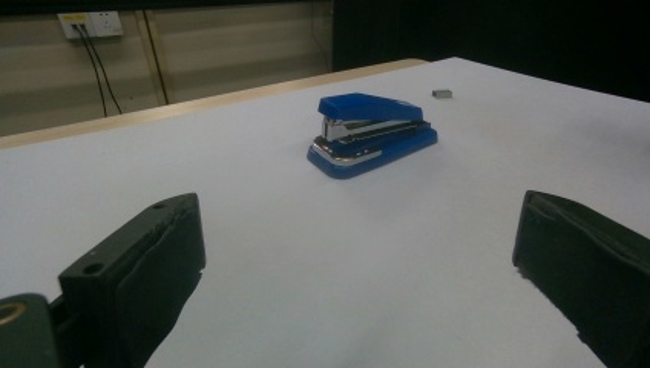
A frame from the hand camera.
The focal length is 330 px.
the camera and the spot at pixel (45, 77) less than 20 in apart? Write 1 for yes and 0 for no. 0
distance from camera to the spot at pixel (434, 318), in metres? ~0.179 m
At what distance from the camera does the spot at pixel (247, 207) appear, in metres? ~0.253 m
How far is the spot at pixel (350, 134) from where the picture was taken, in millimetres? ~295 mm
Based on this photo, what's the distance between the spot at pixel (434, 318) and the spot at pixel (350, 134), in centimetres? ~16.8 cm
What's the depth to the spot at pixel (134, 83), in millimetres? ~1290 mm
